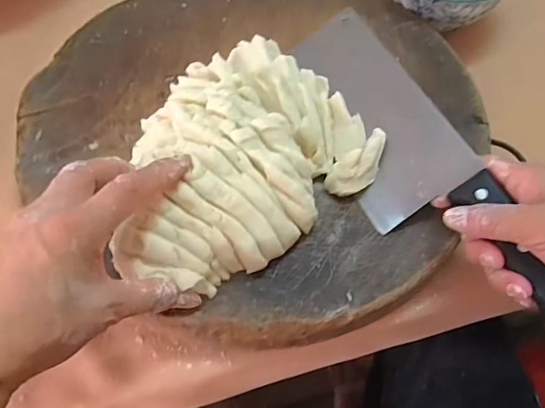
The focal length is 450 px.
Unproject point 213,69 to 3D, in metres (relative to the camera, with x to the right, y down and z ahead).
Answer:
(-0.042, -0.099, 0.354)

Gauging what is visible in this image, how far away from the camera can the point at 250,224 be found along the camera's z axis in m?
0.280

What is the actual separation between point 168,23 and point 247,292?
26.8 cm

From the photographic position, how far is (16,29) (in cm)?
51.5

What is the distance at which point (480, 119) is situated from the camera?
0.357m

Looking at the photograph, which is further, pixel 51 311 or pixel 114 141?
pixel 114 141

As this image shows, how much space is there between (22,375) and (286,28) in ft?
1.099

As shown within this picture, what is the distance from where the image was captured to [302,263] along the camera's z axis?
0.299m

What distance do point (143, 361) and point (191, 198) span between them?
0.389 ft

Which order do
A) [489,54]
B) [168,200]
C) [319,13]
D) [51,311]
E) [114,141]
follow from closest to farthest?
[51,311], [168,200], [114,141], [319,13], [489,54]

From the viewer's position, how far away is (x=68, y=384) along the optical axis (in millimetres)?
303

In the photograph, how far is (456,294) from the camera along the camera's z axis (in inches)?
12.98

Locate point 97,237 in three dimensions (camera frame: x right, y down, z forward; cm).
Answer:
(-8.7, 1.8, 24.2)

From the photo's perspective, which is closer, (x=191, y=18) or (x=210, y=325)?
(x=210, y=325)

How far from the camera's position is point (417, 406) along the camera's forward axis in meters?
0.414

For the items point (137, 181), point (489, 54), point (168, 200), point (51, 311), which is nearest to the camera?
point (51, 311)

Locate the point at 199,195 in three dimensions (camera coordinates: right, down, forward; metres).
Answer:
(-0.042, -0.004, 0.280)

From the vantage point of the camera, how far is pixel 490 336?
41.5 centimetres

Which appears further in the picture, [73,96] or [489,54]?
[489,54]

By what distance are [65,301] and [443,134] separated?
24.6cm

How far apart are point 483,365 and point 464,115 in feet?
0.772

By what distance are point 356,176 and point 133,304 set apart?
0.164 meters

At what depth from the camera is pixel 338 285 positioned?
0.288 metres
